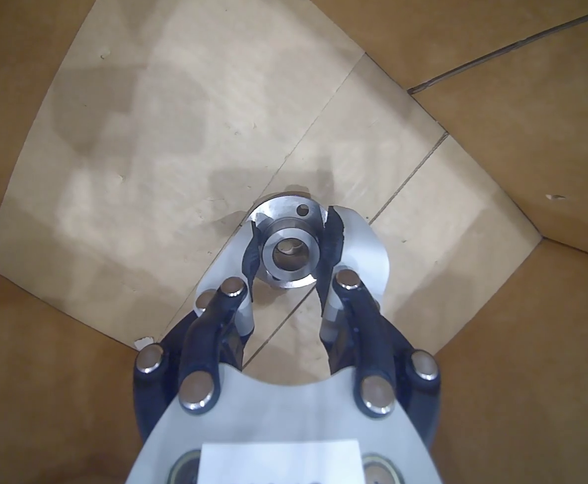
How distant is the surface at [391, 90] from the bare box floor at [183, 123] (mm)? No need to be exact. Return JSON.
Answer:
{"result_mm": 105}
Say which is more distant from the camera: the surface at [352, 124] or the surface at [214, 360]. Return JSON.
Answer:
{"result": "surface at [352, 124]"}
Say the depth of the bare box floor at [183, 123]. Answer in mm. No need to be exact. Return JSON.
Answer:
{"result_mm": 112}
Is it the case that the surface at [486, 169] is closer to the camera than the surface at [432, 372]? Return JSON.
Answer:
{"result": false}
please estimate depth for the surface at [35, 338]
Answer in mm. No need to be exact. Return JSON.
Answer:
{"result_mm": 117}
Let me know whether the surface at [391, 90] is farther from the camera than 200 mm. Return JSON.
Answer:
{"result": false}
